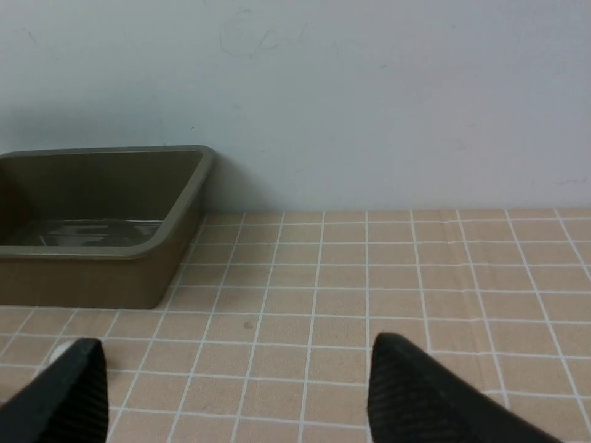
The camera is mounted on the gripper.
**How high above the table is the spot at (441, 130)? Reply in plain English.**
Its height is 9.4 cm.

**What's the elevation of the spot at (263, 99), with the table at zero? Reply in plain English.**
Its height is 14.1 cm.

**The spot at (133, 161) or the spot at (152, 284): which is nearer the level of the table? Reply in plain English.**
The spot at (152, 284) is lower.

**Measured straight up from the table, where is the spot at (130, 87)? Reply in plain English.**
Its height is 16.6 cm.

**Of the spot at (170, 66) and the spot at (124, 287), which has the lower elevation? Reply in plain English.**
The spot at (124, 287) is lower.

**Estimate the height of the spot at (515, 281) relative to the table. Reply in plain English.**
Its height is 0.0 cm.

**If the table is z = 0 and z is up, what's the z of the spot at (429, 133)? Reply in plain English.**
It's 9.1 cm up.

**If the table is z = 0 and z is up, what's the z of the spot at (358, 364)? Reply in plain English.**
Its height is 0.0 cm.

